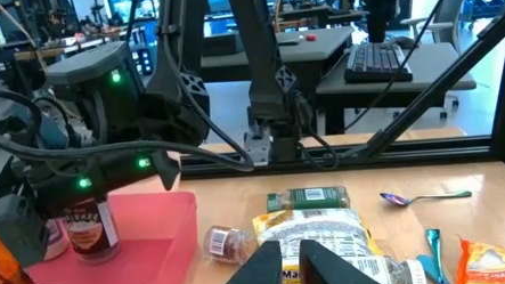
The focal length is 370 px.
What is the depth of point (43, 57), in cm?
386.0
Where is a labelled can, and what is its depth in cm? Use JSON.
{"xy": [87, 217], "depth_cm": 44.1}
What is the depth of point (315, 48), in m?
0.969
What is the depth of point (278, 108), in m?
0.599
